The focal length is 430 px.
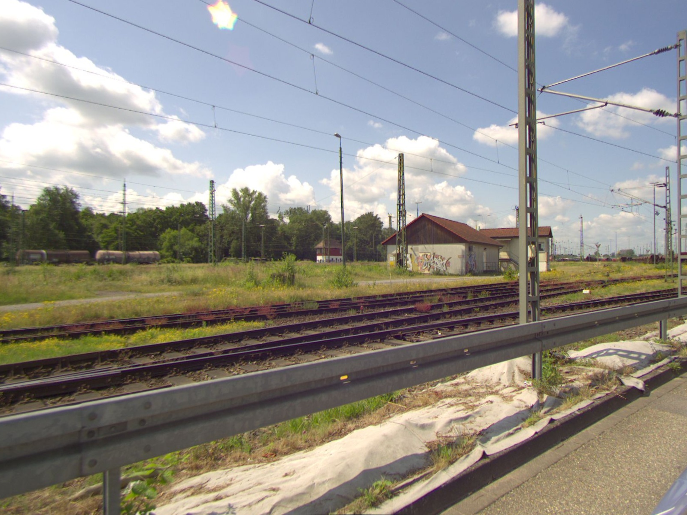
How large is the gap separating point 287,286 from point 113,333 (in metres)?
11.9

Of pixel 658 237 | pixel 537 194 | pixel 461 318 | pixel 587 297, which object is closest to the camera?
pixel 537 194

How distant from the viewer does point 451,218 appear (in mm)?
53163

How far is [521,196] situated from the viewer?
224 inches

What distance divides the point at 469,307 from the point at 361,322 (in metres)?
4.28

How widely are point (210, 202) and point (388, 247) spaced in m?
27.1

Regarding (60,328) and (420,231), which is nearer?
(60,328)

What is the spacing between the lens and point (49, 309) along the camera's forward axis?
15.1 metres

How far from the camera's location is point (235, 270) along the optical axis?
29624mm

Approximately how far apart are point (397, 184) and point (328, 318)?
107 ft

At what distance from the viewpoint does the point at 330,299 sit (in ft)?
58.9

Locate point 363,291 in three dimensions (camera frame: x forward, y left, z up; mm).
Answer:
(20589, -970, -1577)

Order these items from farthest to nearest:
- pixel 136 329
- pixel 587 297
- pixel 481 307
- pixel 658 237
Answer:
pixel 658 237 → pixel 587 297 → pixel 481 307 → pixel 136 329

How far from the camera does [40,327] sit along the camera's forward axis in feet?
35.8

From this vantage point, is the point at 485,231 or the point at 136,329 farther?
the point at 485,231

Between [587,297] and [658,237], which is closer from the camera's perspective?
[587,297]

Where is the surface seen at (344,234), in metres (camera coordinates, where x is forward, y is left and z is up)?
(39.25, -0.14, 2.05)

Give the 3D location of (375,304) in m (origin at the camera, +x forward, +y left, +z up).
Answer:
(16.13, -1.25, -1.70)

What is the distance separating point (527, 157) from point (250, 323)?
828 cm

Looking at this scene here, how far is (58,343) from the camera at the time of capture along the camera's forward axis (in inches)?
355

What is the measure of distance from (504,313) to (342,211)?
27672 mm

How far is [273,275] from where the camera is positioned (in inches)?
871

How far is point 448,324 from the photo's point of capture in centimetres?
1092
